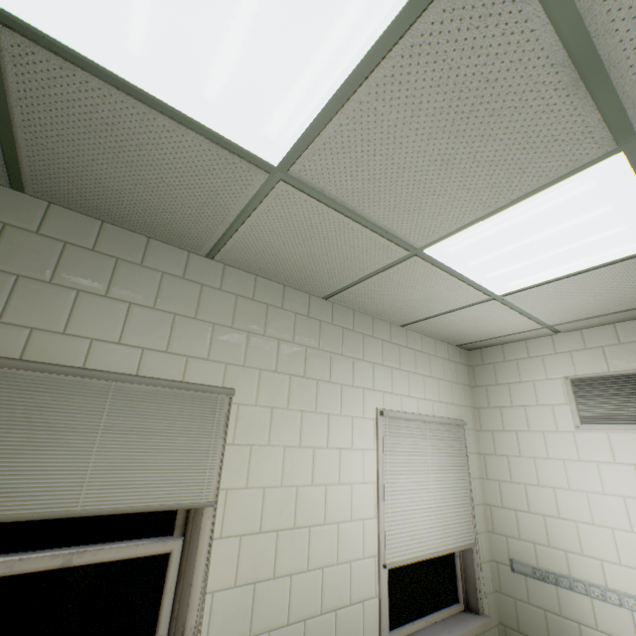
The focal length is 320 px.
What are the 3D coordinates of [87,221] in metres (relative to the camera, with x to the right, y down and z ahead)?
(-1.33, -0.56, 1.84)

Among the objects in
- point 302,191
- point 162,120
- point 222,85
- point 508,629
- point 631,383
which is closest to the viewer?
point 222,85

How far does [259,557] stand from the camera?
1926mm

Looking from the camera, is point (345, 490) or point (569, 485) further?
point (569, 485)

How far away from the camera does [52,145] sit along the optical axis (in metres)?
1.38

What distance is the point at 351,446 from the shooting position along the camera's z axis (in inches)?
100

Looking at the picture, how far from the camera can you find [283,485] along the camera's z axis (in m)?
2.13

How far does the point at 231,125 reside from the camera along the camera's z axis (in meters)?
1.25

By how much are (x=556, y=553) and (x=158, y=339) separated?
3.79 m

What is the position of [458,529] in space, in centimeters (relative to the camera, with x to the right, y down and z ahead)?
(132, 199, 299)

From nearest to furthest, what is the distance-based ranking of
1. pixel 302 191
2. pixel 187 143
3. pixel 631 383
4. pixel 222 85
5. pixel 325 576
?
pixel 222 85
pixel 187 143
pixel 302 191
pixel 325 576
pixel 631 383

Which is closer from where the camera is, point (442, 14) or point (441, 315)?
point (442, 14)

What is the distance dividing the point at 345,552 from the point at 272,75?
2.79 meters

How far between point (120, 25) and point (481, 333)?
11.5ft

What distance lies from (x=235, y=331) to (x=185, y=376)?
1.45 ft

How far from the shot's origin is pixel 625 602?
242 centimetres

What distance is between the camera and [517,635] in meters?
2.93

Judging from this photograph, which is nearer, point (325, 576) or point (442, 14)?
point (442, 14)

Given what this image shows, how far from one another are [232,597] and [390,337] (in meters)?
2.30

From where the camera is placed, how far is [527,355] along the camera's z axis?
11.3 ft

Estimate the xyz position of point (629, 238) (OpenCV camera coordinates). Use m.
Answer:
(1.73, -0.44, 1.77)

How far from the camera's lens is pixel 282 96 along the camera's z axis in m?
1.13

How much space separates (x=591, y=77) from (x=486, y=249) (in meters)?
0.99
